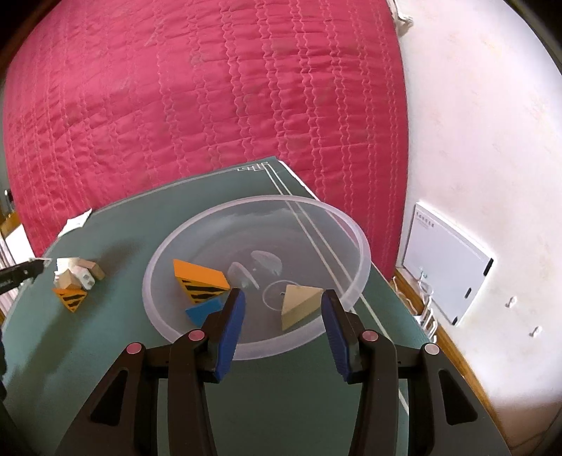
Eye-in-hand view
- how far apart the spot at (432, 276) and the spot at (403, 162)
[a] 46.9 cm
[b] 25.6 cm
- [a] 46.9 cm
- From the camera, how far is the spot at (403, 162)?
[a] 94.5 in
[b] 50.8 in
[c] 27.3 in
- [c] 27.3 in
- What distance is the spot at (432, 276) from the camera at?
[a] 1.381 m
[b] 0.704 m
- [b] 0.704 m
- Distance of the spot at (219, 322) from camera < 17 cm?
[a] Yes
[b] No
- [a] Yes
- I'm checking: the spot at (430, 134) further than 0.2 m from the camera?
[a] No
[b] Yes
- [b] Yes
